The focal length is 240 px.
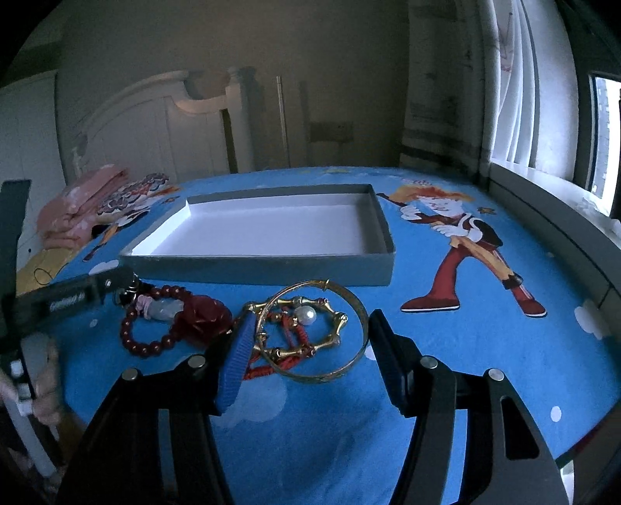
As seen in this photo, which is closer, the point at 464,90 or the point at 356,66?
the point at 464,90

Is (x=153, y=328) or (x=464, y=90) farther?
(x=464, y=90)

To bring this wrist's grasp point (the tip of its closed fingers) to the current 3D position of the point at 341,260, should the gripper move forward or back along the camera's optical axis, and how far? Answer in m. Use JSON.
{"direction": "forward", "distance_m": 0.054}

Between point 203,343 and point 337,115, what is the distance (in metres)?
0.985

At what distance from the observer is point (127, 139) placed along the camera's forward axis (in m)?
0.940

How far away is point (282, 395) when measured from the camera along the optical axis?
12.3 cm

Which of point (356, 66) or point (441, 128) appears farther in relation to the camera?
point (356, 66)

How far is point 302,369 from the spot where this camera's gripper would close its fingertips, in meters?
0.036

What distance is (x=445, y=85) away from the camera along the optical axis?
0.483m

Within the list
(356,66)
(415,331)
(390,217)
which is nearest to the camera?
(415,331)

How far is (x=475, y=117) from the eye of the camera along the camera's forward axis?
366 mm

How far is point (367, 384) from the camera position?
0.411ft

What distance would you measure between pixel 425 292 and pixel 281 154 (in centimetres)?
95.7

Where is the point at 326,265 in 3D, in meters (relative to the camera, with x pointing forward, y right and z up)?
(0.188, 0.011, -0.006)

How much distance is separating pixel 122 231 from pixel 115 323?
29.0cm

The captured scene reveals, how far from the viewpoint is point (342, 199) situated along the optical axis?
13.00 inches

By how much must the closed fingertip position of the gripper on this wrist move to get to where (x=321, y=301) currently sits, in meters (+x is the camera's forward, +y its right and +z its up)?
(0.046, 0.006, 0.004)

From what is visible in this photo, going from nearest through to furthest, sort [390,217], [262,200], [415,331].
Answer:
[415,331] → [390,217] → [262,200]

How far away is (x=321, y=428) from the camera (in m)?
0.105

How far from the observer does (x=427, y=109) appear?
55.8cm

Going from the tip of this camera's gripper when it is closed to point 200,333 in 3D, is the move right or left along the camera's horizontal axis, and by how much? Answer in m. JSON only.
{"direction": "left", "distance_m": 0.076}

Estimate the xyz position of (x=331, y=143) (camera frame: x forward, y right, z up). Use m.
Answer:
(0.937, 0.080, 0.479)

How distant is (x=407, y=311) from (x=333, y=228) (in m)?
0.143

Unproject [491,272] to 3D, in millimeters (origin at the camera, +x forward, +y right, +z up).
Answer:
(194, 183, -16)

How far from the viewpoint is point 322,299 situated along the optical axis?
0.176 metres

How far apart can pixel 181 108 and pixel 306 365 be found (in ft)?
4.051

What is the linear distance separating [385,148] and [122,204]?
3.587 feet
